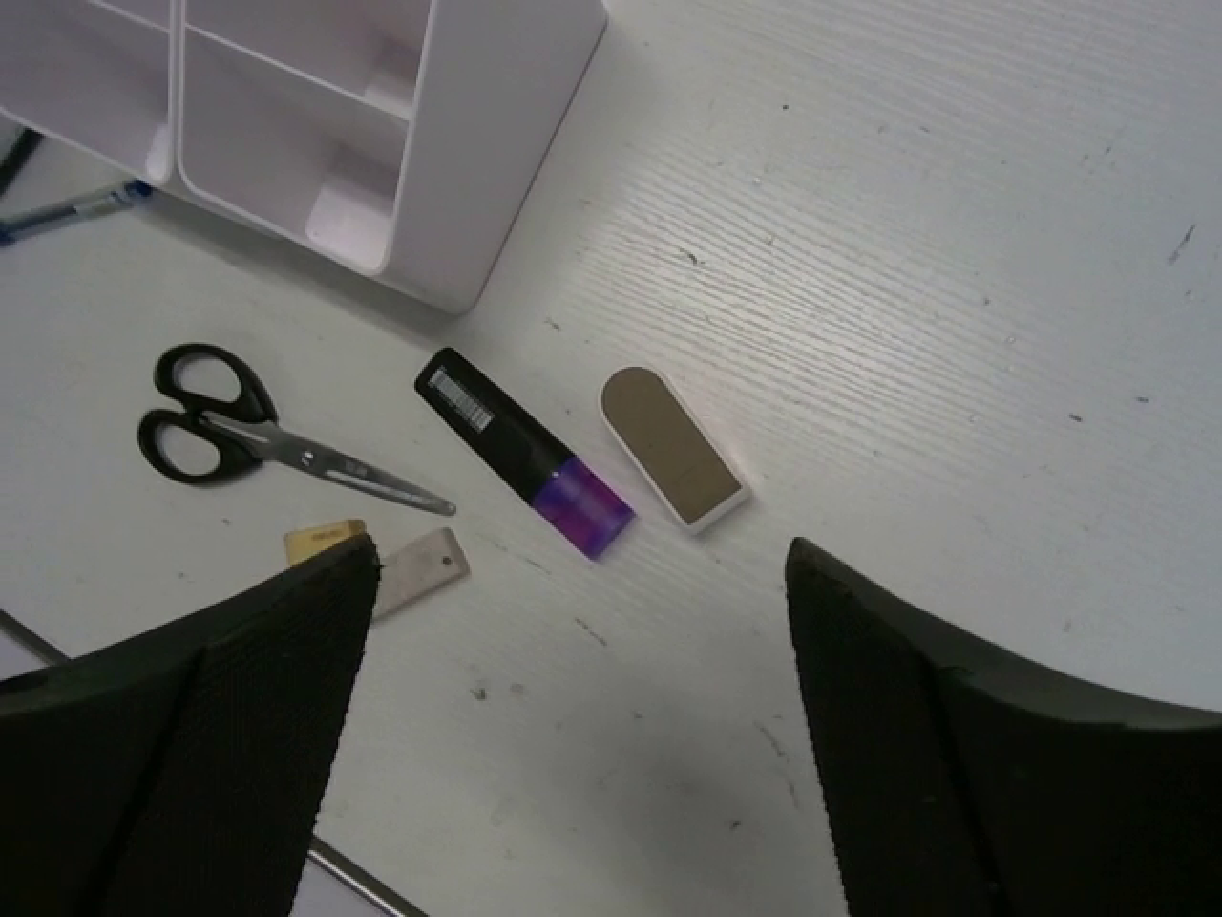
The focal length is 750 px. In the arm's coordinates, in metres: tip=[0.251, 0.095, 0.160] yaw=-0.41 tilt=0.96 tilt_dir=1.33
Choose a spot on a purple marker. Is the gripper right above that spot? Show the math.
Purple marker: pixel (506, 438)
Where the gripper would land: (683, 531)
Gap right in the picture ≈ -0.069 m
Gap up in the picture ≈ 0.035 m
Picture right, in the arm's axes = (cos(yaw), sin(yaw)) = (cos(-0.41), sin(-0.41)) = (0.917, -0.399)
Picture up, in the arm's axes = (-sin(yaw), cos(yaw)) = (0.399, 0.917)
Move = gap right × picture right + gap up × picture up = -0.069 × (0.917, -0.399) + 0.035 × (0.399, 0.917) = (-0.049, 0.060) m
Goal = tip + move = (0.251, 0.095) + (-0.049, 0.060) = (0.202, 0.155) m
Distance to move = √((-0.049)² + 0.060²) = 0.077 m
Lined up (within 0.02 m)? 0.077 ≥ 0.02, so no
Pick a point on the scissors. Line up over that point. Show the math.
Scissors: pixel (239, 428)
Where the gripper would land: (683, 531)
Gap right in the picture ≈ -0.202 m
Gap up in the picture ≈ 0.042 m
Picture right, in the arm's axes = (cos(yaw), sin(yaw)) = (cos(-0.41), sin(-0.41)) = (0.917, -0.399)
Picture up, in the arm's axes = (-sin(yaw), cos(yaw)) = (0.399, 0.917)
Move = gap right × picture right + gap up × picture up = -0.202 × (0.917, -0.399) + 0.042 × (0.399, 0.917) = (-0.168, 0.119) m
Goal = tip + move = (0.251, 0.095) + (-0.168, 0.119) = (0.083, 0.214) m
Distance to move = √((-0.168)² + 0.119²) = 0.206 m
Lined up already (within 0.02 m)? 0.206 ≥ 0.02, so no
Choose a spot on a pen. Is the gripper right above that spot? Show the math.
Pen: pixel (27, 224)
Where the gripper would land: (683, 531)
Gap right in the picture ≈ -0.330 m
Gap up in the picture ≈ 0.147 m
Picture right, in the arm's axes = (cos(yaw), sin(yaw)) = (cos(-0.41), sin(-0.41)) = (0.917, -0.399)
Picture up, in the arm's axes = (-sin(yaw), cos(yaw)) = (0.399, 0.917)
Move = gap right × picture right + gap up × picture up = -0.330 × (0.917, -0.399) + 0.147 × (0.399, 0.917) = (-0.244, 0.266) m
Goal = tip + move = (0.251, 0.095) + (-0.244, 0.266) = (0.007, 0.361) m
Distance to move = √((-0.244)² + 0.266²) = 0.361 m
Lined up (within 0.02 m)? 0.361 ≥ 0.02, so no
